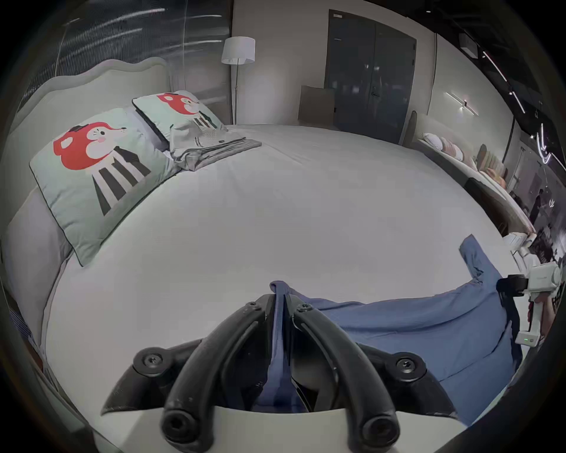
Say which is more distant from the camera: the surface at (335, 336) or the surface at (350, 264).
The surface at (350, 264)
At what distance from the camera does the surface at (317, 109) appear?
Around 148.4cm
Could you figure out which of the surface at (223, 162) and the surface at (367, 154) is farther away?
The surface at (367, 154)
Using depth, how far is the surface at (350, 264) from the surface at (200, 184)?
Around 39.5cm
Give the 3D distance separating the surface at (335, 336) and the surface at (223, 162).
Around 54.9cm
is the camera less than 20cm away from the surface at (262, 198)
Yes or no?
No
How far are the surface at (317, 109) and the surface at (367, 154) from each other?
Around 125.0cm
